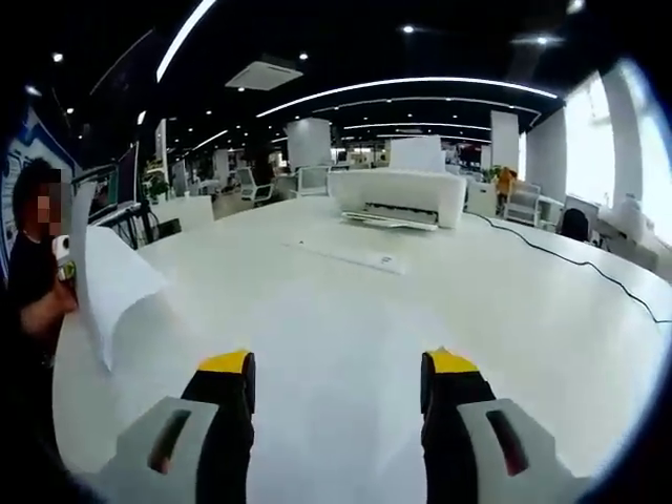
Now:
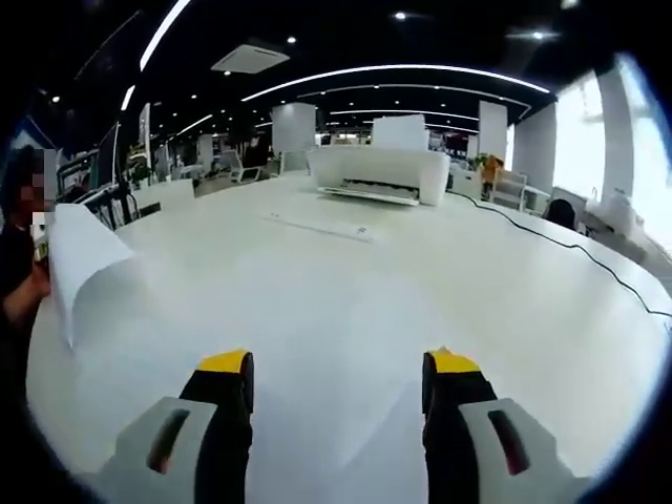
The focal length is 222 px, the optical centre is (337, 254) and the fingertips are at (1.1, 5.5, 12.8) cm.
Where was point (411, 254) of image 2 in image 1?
[432, 283]
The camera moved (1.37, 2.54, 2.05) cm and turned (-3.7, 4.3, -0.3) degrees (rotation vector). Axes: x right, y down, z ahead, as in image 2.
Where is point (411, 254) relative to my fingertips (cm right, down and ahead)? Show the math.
Match in image 1: (432, 283)
Lens distortion: too large to triangulate
Depth ≈ 30.0 cm
Right of the camera ≈ 10.4 cm
Down from the camera ≈ 0.0 cm
Offset = (right, down, depth) - fingertips = (10.4, 0.0, 30.0) - (1.1, 5.5, 12.8) = (9.3, -5.5, 17.2) cm
Would the fingertips close on that exact spot? no
